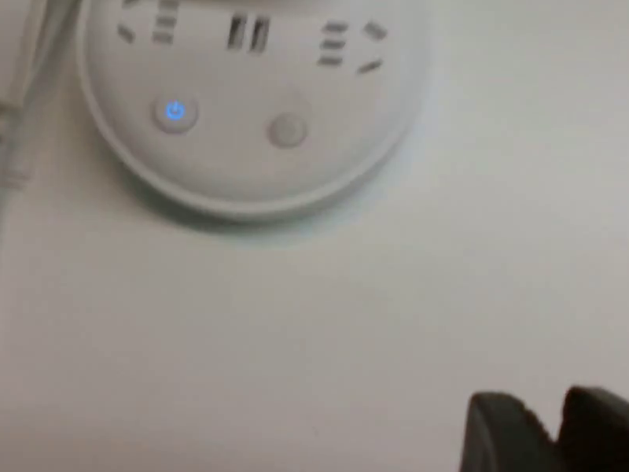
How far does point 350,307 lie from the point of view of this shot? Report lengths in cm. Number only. 28.9
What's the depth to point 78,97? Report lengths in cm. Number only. 30.1
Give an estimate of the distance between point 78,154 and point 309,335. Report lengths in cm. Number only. 12.4
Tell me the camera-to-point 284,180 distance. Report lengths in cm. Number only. 27.0
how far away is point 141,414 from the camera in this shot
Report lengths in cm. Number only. 28.3
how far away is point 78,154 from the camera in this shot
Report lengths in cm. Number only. 29.7
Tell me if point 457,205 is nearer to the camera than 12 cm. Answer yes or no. no
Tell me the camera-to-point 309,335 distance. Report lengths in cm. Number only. 28.8
